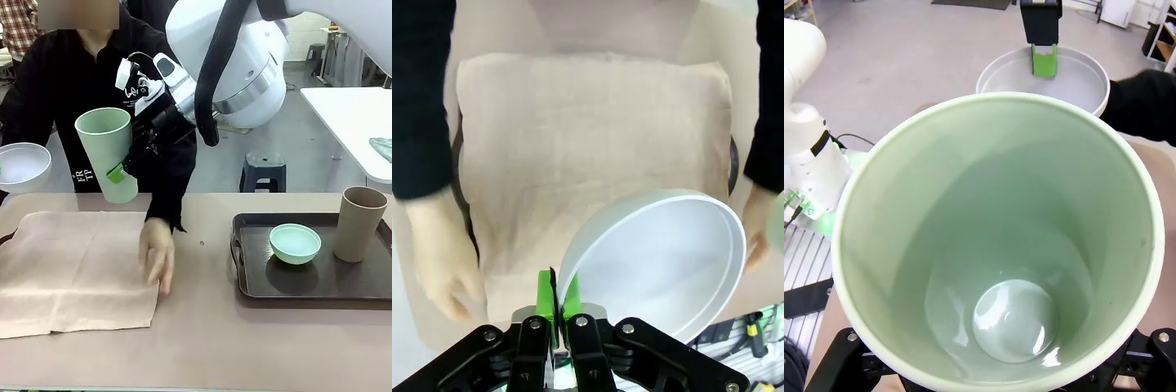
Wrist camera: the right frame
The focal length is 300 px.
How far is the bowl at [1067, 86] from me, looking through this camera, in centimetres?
27.1

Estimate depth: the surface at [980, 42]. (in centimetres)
244.2

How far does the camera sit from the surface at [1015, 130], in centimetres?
10.8

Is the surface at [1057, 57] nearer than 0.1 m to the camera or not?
no

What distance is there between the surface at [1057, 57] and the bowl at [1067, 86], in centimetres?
3.2

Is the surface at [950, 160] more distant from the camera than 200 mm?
no

